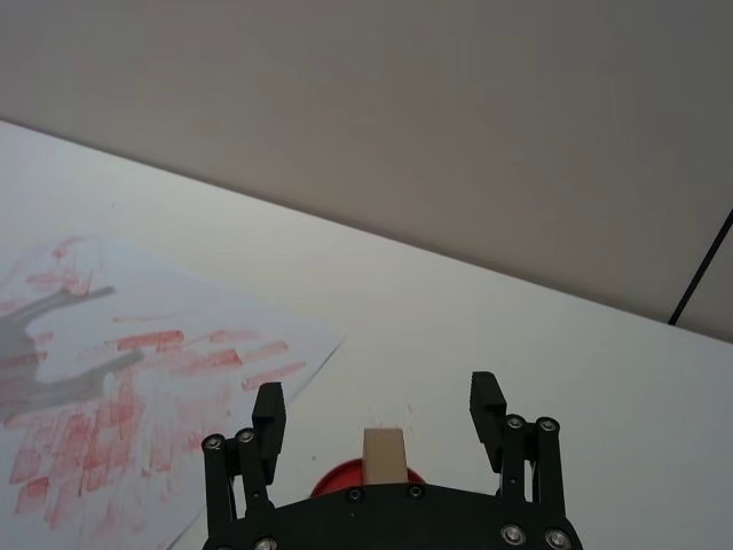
What's the range from the camera to the spot at (449, 155)? Use centimetres. Use a full sentence. -> In this image, the depth of the spot at (449, 155) is roughly 37.9 centimeters.
Depth estimate for the spot at (549, 108), please. Use centimetres. Use a full sentence. -> The range from the camera to the spot at (549, 108) is 33.3 centimeters.
Please compute the straight-line distance between the spot at (345, 24) and the spot at (707, 224). Use centimetres. Use a full sentence. -> A string stretched from the spot at (345, 24) to the spot at (707, 224) would measure 31.8 centimeters.
